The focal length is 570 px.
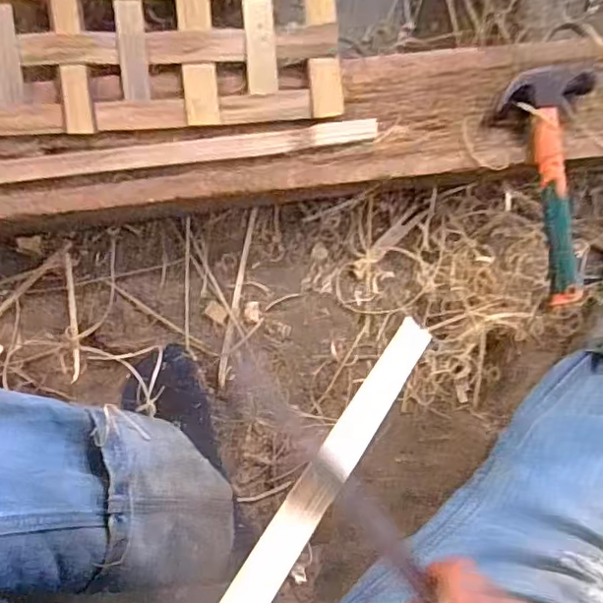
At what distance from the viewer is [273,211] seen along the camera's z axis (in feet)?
1.966

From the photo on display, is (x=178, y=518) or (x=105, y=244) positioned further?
(x=105, y=244)

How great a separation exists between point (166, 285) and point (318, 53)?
243 mm

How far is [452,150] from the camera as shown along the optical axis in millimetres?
603

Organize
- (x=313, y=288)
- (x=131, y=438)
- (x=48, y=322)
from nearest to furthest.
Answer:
1. (x=131, y=438)
2. (x=48, y=322)
3. (x=313, y=288)

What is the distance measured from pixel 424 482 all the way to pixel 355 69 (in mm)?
405

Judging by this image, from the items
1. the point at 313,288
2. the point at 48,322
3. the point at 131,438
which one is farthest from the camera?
the point at 313,288

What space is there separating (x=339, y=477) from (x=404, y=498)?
31.3 cm

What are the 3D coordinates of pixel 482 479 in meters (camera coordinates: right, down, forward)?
(0.156, 0.161, 0.502)

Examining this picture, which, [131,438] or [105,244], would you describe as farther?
[105,244]

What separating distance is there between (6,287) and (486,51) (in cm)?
50.4

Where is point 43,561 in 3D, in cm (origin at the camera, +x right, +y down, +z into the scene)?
(-16.9, 16.9, 32.5)

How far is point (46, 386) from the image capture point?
516 millimetres

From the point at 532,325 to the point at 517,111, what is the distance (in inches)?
8.02

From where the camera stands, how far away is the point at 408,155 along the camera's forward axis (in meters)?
0.595

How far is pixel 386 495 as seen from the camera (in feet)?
1.946

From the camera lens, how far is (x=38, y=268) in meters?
0.534

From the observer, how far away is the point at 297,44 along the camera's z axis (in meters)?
0.572

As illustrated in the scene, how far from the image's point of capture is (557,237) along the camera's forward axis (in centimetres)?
60.1

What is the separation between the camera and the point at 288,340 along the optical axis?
1.922 feet

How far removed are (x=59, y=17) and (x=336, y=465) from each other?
1.448 ft

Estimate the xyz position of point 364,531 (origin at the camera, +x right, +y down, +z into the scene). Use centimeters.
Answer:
(6.7, 24.8, 58.0)

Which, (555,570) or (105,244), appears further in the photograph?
(105,244)
